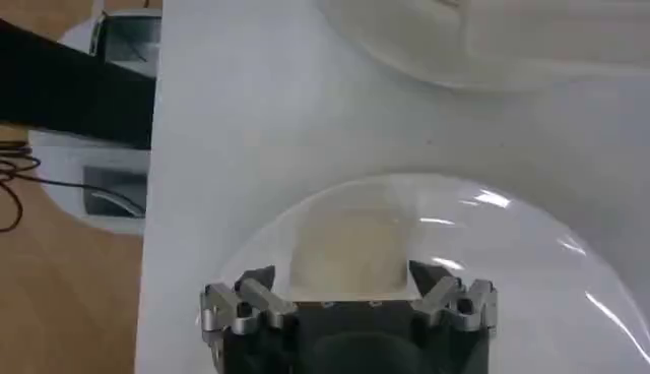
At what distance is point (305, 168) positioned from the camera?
25.2 cm

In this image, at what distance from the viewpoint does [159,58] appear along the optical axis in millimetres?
272

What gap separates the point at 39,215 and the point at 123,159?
56.4 centimetres

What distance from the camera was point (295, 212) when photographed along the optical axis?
0.223 meters

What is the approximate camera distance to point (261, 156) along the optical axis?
0.841 feet

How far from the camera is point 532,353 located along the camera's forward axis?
221 mm

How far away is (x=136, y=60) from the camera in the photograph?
2.776 feet

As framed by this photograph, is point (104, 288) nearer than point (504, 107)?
No

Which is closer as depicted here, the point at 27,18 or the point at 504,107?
the point at 504,107

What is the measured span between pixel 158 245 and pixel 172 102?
0.115 metres

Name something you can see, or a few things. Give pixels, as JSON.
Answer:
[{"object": "pale baozi", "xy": [343, 247]}]

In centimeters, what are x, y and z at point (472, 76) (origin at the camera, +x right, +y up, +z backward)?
(10.5, 8.3, -23.7)

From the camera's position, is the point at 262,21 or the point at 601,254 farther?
the point at 262,21

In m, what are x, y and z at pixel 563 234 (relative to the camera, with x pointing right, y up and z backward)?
(0.147, -0.026, -0.205)

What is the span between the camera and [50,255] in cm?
106.7

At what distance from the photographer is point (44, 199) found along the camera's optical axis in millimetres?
1077

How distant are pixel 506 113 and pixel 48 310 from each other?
4.567 ft

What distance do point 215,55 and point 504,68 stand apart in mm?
220
